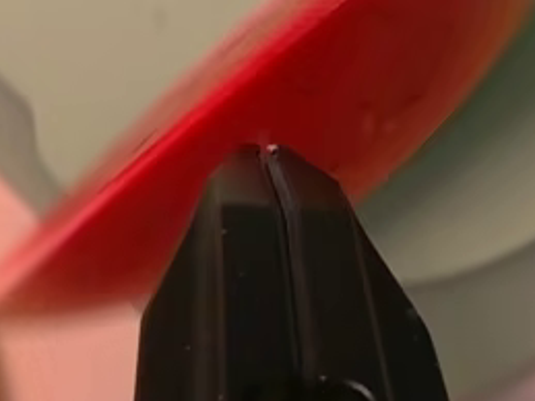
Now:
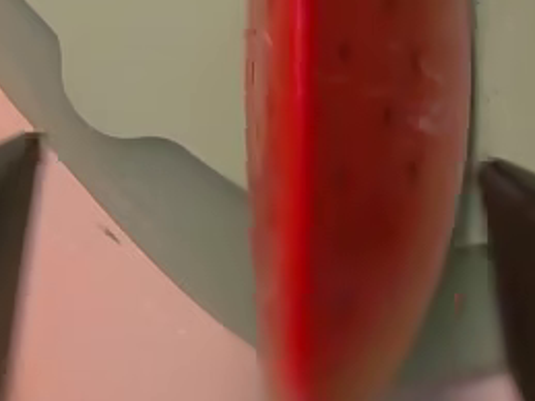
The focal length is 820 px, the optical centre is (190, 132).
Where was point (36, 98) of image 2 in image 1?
[16, 167]
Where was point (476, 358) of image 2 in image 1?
[459, 386]
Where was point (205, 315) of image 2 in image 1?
hidden
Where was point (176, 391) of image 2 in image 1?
out of view
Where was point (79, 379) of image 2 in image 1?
out of view
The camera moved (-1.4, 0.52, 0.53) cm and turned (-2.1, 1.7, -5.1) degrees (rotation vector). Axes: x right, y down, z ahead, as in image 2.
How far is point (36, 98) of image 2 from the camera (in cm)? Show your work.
Same point in image 1: (16, 167)
Lens distortion: small
With the camera's turn undone = (16, 167) rotated by (2.1, -1.7, 5.1) degrees = (-11, 120)
Parallax in x = -11 - 36 = -47 px
Pixels from centre = -11 - 190 = -201 px
Depth = (focal length * move right - pixels from centre * move ahead) / parallax = (820 * (-1.4) - (-201) * 0.53) / (-47) = (-1148 - (-106.53)) / (-47) = -1041.47 / (-47) = 22.2 cm
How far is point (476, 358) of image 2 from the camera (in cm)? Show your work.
Same point in image 1: (459, 386)
Lens distortion: small
With the camera's turn undone = (459, 386) rotated by (2.1, -1.7, 5.1) degrees = (408, 373)
Parallax in x = 408 - 476 = -68 px
Pixels from centre = 408 - 190 = 218 px
Depth = (focal length * move right - pixels from centre * move ahead) / parallax = (820 * (-1.4) - 218 * 0.53) / (-68) = (-1148 - 115.54) / (-68) = -1263.54 / (-68) = 18.6 cm
